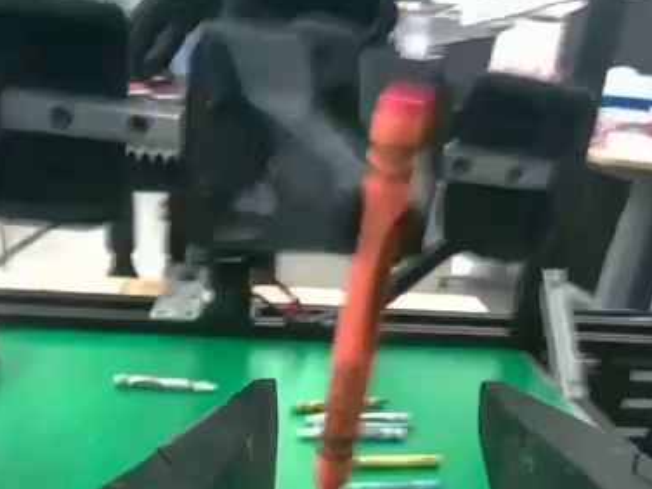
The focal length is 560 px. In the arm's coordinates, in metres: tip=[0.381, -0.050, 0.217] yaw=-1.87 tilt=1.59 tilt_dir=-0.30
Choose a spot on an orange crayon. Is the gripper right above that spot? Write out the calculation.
Orange crayon: pixel (366, 286)
Spot straight below the gripper: (381, 405)
Error right in the image ≈ -0.006 m
Error up in the image ≈ 0.000 m
Image right, in the arm's axes = (cos(yaw), sin(yaw)) = (cos(-1.87), sin(-1.87)) = (-0.295, -0.956)
Image up, in the arm's axes = (-sin(yaw), cos(yaw)) = (0.956, -0.295)
Move = error right × image right + error up × image up = -0.006 × (-0.295, -0.956) + 0.000 × (0.956, -0.295) = (0.002, 0.006) m
New position = tip + move = (0.381, -0.050) + (0.002, 0.006) = (0.383, -0.044) m
Distance to move = √(0.002² + 0.006²) = 0.006 m
Lined up (within 0.02 m)? 0.006 < 0.02, so yes
